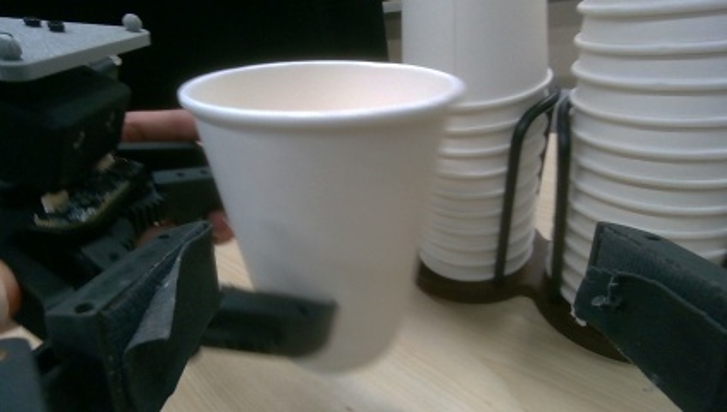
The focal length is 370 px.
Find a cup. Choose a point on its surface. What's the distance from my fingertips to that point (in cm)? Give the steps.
Where the fingertips would meet: at (392, 228), depth ≈ 11.2 cm
Cup: at (321, 129), depth ≈ 9.3 cm
Forward = object depth − fingertip depth = 9.3 − 11.2 = -1.9 cm
Right of the fingertips ≈ -1.9 cm
Down from the fingertips ≈ -2.5 cm
Total distance = √(forward² + right² + down²) = √((-1.9)² + (-1.9)² + (-2.5)²) = 3.7 cm
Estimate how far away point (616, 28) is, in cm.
15.2
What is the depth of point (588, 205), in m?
0.187
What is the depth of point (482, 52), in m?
0.183
